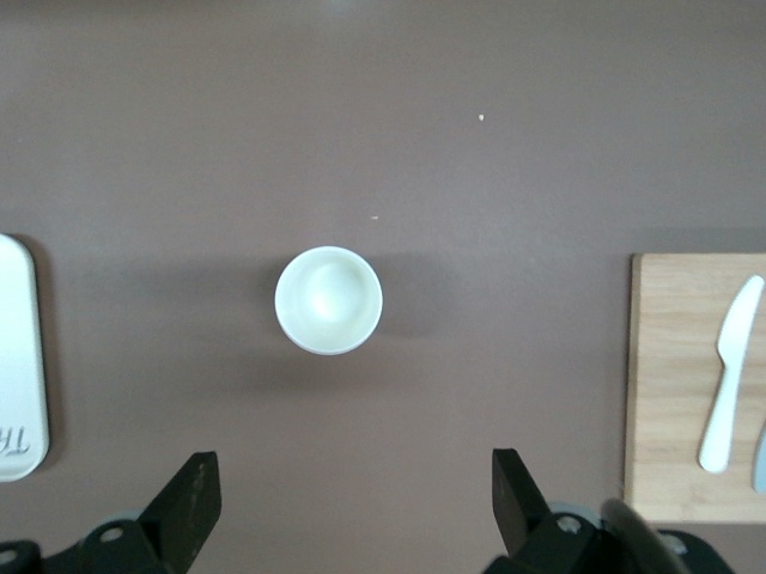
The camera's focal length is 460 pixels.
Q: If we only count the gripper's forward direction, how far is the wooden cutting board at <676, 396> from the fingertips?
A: I'd say 22.7cm.
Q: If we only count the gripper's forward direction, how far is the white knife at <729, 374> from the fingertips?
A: I'd say 22.6cm.
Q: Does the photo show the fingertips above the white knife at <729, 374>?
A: Nope.
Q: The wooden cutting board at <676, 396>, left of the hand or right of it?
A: I'm going with right.
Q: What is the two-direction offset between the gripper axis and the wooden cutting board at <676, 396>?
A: Move 26.6cm right and 6.1cm down.
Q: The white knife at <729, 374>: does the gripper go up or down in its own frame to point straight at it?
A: You'd move down.
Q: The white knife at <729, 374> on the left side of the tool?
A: Nope.
